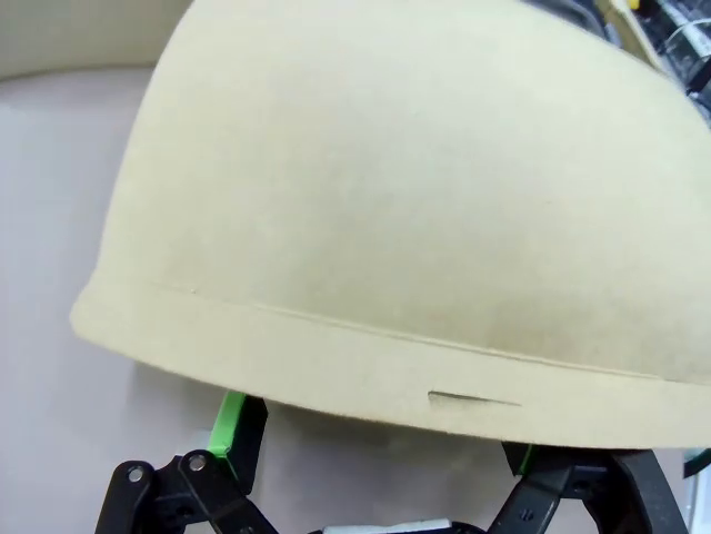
The range from the camera to the surface at 118,96 is twenty-one centimetres.
From the camera's viewpoint, the farther of the surface at 614,181 and the surface at 442,379 is the surface at 614,181.
distance from the surface at 118,96 to the surface at 427,336 is roughly twenty-four centimetres
The front-to-back separation from the surface at 427,336 back to the surface at 123,75 is eleven centimetres.
The depth of the surface at 154,409 is fifteen centimetres.
Measured from the camera, the surface at 201,278 is eleven centimetres away.
